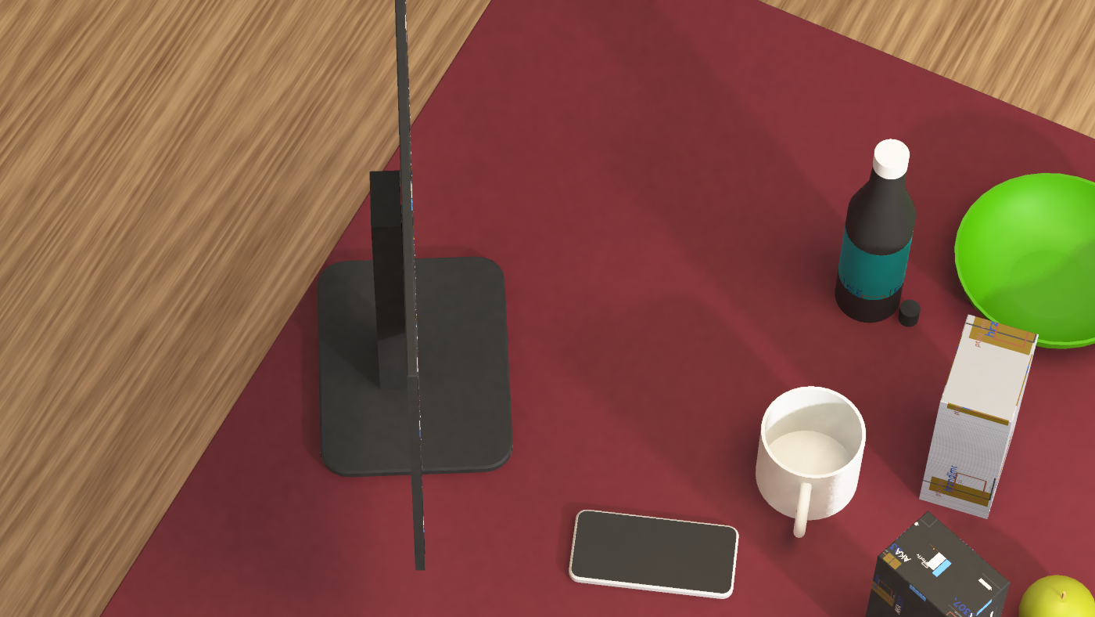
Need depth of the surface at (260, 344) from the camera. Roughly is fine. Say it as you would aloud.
Four hundred one centimetres

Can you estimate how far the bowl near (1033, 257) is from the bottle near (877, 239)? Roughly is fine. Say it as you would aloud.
Twenty-two centimetres

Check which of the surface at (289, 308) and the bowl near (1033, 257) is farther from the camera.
The surface at (289, 308)

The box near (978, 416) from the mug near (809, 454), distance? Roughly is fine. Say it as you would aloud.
Twenty-one centimetres

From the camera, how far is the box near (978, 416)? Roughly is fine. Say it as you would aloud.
Two hundred ninety-five centimetres

